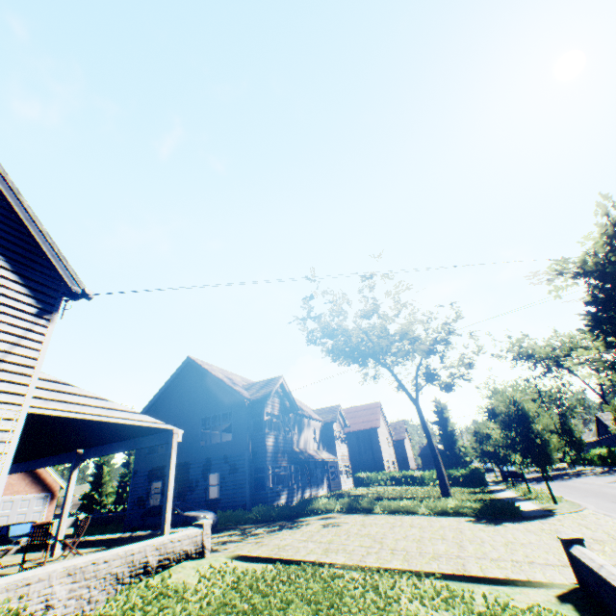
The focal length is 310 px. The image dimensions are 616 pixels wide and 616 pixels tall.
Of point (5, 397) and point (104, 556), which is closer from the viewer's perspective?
point (5, 397)

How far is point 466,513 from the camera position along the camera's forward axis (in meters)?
16.1

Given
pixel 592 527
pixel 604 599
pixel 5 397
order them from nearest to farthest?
pixel 604 599 → pixel 5 397 → pixel 592 527

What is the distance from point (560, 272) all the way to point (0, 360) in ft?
42.1

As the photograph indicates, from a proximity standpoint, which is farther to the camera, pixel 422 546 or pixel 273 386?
pixel 273 386

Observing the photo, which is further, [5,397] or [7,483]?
[7,483]

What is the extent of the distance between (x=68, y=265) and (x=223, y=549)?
11.0m

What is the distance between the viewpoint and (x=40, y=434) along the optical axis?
9570 mm

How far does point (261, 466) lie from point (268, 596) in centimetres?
1365

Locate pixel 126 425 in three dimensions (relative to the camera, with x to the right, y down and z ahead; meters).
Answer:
(-5.82, 3.78, 9.88)

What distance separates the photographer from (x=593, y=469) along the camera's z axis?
3809cm

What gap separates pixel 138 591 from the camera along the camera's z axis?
25.2 ft

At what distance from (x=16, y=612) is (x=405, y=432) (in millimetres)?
78751

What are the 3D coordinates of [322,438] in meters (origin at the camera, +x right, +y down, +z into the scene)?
(1.61, 14.07, 33.22)

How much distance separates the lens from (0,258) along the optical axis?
769 cm

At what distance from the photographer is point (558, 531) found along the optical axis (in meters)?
11.8

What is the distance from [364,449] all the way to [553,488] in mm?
23042

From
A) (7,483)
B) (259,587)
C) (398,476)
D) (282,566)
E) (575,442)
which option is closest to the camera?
(259,587)

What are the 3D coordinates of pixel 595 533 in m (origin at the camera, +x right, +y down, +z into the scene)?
(10.06, 7.91, 10.79)

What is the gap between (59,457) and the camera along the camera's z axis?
13.2 m

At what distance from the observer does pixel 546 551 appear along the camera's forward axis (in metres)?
9.63

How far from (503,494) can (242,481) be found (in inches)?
823

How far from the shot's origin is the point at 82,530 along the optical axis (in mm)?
10820
